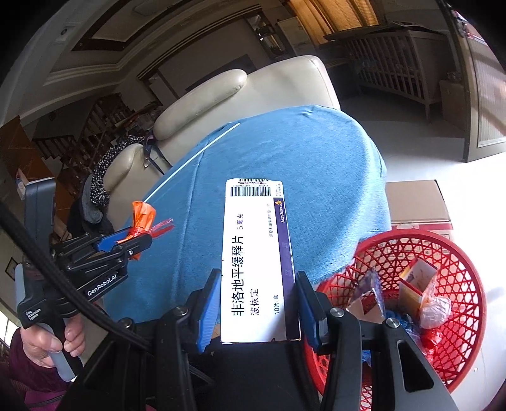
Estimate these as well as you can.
Not the length, the width: how wide is the white medicine box @ (256,259)?
approx. 4.4 cm

How far does the camera sit from the cream armchair @ (253,92)?
approx. 71.2 cm

